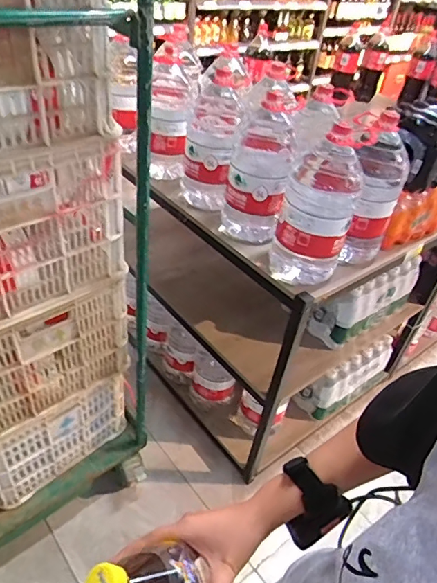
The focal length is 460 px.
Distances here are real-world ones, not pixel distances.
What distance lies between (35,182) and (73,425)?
67.1 centimetres

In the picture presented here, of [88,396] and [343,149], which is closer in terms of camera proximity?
[343,149]

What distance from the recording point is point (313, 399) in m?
1.649

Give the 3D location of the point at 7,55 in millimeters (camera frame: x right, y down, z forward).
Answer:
(-290, -324, 637)

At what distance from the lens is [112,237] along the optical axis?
37.48 inches

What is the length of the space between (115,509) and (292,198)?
44.00 inches

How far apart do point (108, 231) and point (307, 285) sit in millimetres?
447

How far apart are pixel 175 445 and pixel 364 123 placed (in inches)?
48.12

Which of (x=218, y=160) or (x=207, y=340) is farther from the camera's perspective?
(x=207, y=340)

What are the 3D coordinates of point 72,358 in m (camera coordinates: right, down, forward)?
(-0.338, 0.154, 1.074)

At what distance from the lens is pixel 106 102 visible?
2.524 feet

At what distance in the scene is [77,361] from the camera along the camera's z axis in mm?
1093

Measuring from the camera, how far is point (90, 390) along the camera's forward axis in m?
1.211

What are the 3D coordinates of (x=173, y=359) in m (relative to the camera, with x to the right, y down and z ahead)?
(-0.165, 0.251, 1.715)

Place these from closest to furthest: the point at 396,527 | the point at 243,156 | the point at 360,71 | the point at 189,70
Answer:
the point at 396,527, the point at 243,156, the point at 189,70, the point at 360,71

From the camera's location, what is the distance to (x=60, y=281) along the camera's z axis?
0.928m

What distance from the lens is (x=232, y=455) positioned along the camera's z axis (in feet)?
5.250

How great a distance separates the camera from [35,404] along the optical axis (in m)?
1.081

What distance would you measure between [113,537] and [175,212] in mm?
991

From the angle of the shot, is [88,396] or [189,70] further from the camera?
[189,70]

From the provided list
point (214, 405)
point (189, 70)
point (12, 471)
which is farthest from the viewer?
point (214, 405)

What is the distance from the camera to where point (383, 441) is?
41.3 cm

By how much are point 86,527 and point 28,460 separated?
0.367m
